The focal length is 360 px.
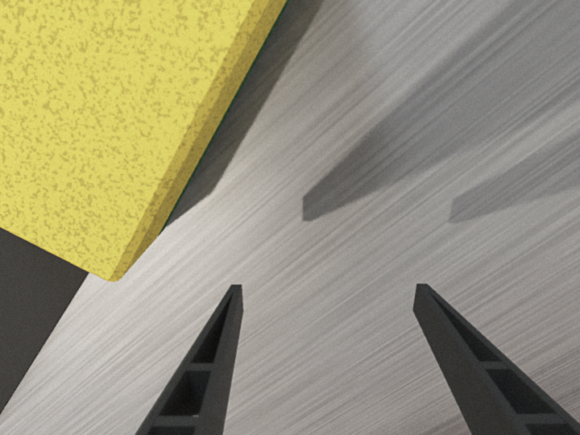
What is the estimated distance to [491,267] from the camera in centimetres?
12.1

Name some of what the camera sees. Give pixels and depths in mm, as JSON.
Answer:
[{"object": "sponge", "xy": [114, 115], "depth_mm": 72}]

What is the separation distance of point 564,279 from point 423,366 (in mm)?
57

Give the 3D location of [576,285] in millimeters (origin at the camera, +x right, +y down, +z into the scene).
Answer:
(98, 23, 123)

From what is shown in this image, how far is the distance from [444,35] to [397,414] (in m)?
0.138

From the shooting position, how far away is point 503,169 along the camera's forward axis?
0.109 metres

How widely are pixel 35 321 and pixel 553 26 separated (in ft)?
0.617

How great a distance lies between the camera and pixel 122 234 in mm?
81

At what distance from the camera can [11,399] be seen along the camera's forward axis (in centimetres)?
14.7

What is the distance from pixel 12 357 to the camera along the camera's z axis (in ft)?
0.451

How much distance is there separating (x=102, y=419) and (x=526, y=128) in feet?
0.621

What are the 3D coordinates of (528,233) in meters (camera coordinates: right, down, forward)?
(0.077, 0.005, 0.116)

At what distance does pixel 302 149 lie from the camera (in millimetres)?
108

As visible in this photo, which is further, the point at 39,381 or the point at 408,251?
the point at 39,381

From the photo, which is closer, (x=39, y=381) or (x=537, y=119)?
(x=537, y=119)

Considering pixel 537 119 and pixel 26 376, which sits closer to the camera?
pixel 537 119

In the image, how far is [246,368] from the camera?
0.139 meters

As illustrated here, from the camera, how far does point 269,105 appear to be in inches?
4.08
